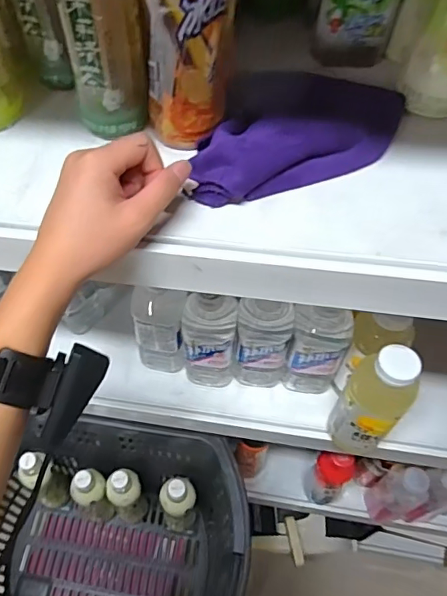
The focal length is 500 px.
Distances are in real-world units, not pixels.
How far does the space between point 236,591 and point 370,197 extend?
0.558m

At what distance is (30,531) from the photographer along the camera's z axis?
3.312ft

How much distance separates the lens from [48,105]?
466 mm

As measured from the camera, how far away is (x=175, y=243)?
38.4cm

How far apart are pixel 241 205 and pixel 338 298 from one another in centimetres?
10.6

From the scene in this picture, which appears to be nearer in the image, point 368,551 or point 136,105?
point 136,105

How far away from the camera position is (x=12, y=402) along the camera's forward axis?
317mm

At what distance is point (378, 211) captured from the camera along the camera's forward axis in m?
0.402

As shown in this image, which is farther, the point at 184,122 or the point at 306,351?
the point at 306,351

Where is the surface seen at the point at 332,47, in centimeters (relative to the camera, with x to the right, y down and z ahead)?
(10.0, -23.4, 47.6)

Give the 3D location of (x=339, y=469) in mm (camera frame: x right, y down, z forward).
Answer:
(191, 288, 878)

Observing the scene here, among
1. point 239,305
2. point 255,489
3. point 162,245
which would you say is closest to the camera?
point 162,245

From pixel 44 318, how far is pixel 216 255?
13.7 centimetres

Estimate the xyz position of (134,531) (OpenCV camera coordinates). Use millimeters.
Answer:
(-188, 482, 1034)

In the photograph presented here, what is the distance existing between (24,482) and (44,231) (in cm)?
73.5

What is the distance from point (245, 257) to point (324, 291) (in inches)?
2.74

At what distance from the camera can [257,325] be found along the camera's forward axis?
0.590 m

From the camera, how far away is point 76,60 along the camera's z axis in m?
0.376

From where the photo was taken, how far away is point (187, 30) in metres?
0.341

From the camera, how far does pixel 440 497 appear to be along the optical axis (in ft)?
2.883

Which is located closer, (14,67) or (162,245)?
(162,245)

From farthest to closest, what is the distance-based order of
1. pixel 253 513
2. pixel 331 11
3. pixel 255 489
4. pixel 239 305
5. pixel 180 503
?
pixel 253 513 > pixel 255 489 > pixel 180 503 > pixel 239 305 > pixel 331 11

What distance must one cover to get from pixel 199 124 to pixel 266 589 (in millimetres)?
1353
